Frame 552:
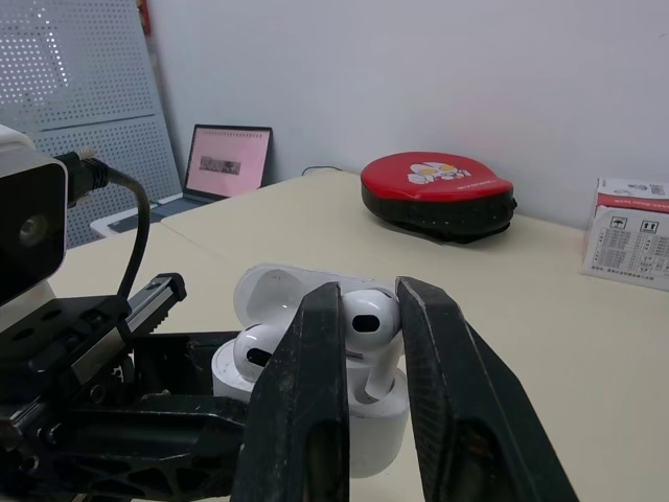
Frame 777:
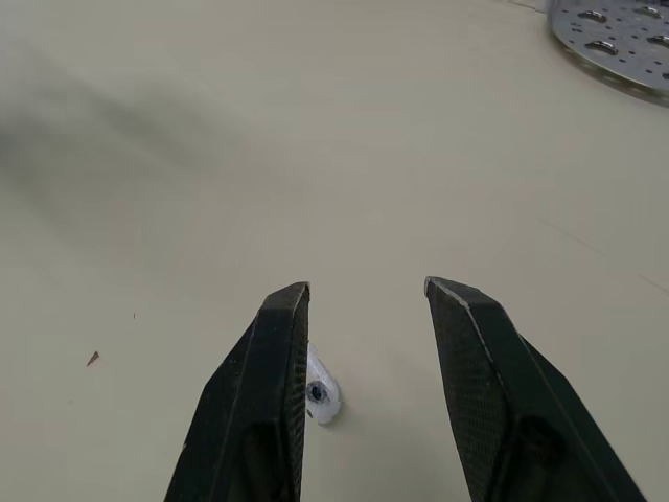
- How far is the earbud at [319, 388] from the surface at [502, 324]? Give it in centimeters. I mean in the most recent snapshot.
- approx. 10.2 centimetres
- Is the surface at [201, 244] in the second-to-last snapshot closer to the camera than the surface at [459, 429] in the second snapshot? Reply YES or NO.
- NO
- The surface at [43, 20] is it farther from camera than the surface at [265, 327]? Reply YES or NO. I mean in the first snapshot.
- YES
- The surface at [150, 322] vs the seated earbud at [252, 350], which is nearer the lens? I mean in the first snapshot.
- the seated earbud at [252, 350]
